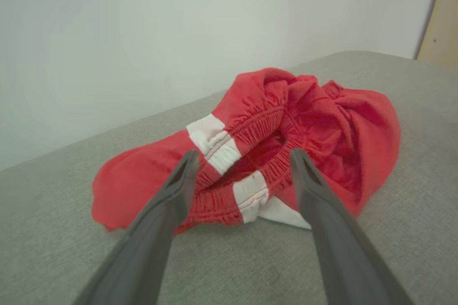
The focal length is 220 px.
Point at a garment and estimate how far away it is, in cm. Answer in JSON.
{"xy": [338, 126], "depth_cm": 18.8}
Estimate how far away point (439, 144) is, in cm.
22.3
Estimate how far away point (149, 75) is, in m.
0.468
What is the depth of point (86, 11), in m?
0.363
